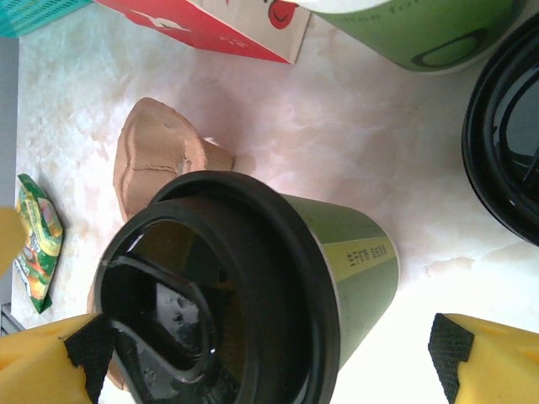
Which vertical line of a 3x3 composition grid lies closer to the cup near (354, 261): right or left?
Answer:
Right
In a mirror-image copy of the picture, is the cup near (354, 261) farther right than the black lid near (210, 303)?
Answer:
No
